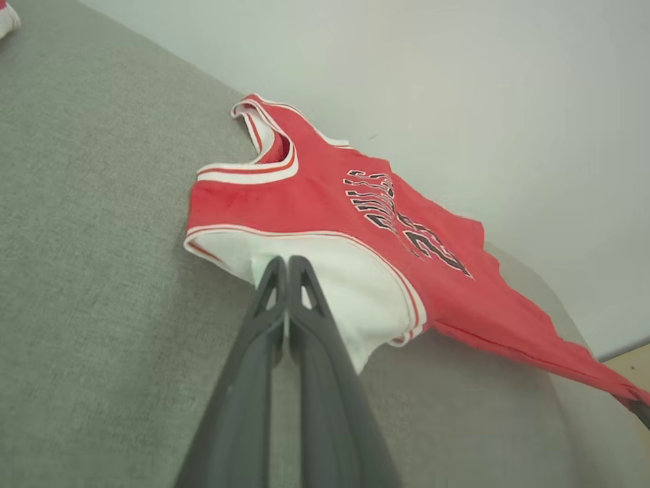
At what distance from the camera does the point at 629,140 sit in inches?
26.77

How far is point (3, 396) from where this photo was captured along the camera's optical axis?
0.380 ft

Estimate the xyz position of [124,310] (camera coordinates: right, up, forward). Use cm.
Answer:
(-10.7, -3.5, 16.1)

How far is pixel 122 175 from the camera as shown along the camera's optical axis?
0.21 metres

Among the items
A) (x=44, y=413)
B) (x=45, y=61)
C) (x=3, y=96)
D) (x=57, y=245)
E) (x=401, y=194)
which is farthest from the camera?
(x=401, y=194)

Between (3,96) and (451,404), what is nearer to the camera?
(3,96)

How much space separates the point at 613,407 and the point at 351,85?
61.2 centimetres

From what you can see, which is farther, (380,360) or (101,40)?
(101,40)

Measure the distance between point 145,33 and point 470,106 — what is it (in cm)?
56.3

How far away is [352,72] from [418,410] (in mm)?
524

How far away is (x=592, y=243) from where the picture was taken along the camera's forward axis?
859mm

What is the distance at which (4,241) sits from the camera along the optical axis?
14.4cm

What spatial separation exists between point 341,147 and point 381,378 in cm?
28.7

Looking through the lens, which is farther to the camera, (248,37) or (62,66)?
(248,37)

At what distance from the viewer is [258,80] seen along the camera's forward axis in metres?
0.56

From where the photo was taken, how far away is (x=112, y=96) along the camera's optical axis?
253 millimetres

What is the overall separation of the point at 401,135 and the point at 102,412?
63.7 cm

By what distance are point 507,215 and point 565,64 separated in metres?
0.31

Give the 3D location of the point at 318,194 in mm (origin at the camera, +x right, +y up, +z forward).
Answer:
(-6, 43, 292)

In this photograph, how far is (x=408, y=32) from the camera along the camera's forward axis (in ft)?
1.77

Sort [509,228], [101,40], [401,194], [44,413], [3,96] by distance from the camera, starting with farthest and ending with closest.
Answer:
[509,228], [401,194], [101,40], [3,96], [44,413]

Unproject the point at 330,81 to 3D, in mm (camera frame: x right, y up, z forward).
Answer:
(9, 277, 577)

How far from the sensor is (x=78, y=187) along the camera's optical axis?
18.4 cm
